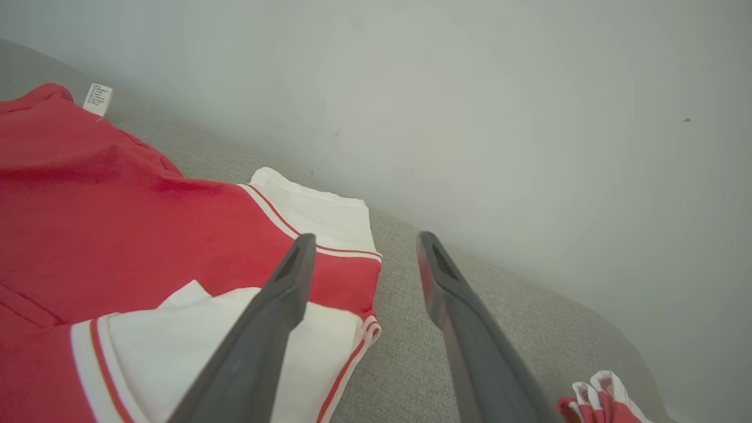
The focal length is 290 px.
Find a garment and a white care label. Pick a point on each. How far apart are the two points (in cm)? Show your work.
Garment: at (139, 245), depth: about 20.2 cm
White care label: at (100, 93), depth: about 28.5 cm
Gap across the image: about 19.2 cm
Depth gap = 28.5 - 20.2 = 8.3 cm
Straight-line distance = sqrt(gap across the image^2 + depth gap^2) = sqrt(19.2^2 + 8.3^2) = 20.9 cm
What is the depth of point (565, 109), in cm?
33.2
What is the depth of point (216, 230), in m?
0.233
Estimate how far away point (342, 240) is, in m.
0.266
